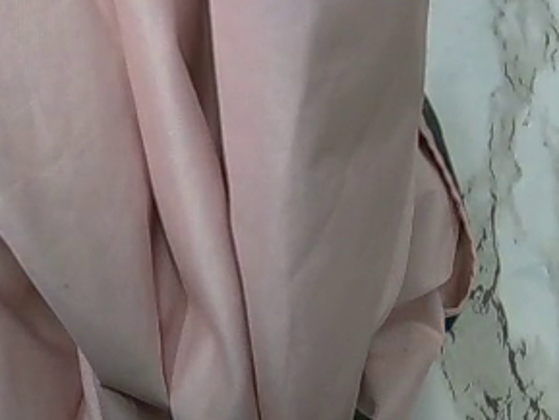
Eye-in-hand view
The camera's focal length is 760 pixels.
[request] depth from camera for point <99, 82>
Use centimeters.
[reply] Close to 7.5 cm.
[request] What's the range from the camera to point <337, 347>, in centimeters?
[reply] Its depth is about 8.3 cm.
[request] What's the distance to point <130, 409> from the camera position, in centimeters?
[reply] Its depth is about 8.2 cm.
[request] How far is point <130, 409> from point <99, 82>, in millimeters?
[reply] I'd say 36 mm.
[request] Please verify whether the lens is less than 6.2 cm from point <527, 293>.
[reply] No.
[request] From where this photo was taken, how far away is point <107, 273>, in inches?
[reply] I'd estimate 3.0 in.
